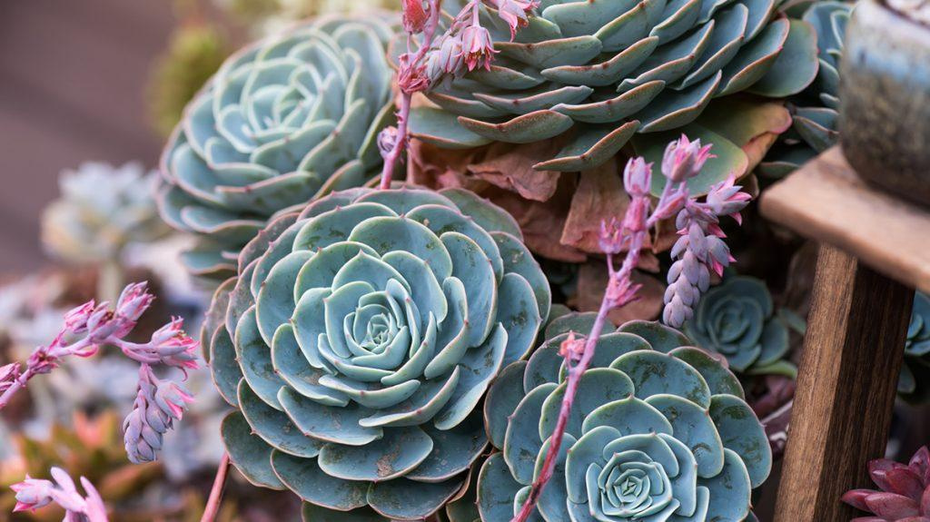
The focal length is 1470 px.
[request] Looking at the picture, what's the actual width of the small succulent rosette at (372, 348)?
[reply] About 14.0 centimetres
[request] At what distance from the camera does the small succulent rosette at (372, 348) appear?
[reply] About 56.4 centimetres
